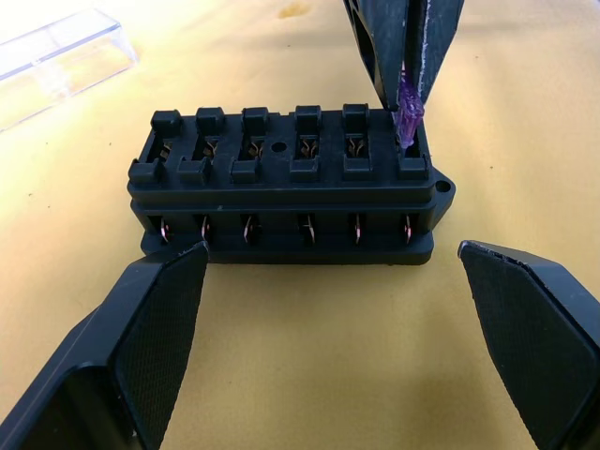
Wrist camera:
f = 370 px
how far is it the point at x=508, y=164 to the point at x=472, y=157
Answer in cm.
Answer: It's about 1.3 cm.
Would you say the point at x=336, y=346 or the point at x=472, y=157 is farther from the camera?
Answer: That would be the point at x=472, y=157.
By what amount is the point at x=508, y=164 deeper than the point at x=532, y=430, in cm?
Answer: About 7.1 cm.
Do you think the point at x=293, y=57 or the point at x=333, y=374 is closer to the camera?
Answer: The point at x=333, y=374 is nearer the lens.
How far apart are the point at x=293, y=57 and the point at x=333, y=374 in real space, point to point, in cm?
Answer: Around 16.2 cm.
So how far away from us is the point at x=263, y=343 in this picture, in cm?
Answer: Somewhere near 10.9 cm.
The point at x=532, y=430 to the point at x=263, y=343, how far, in cm?
Answer: The distance is about 6.8 cm.
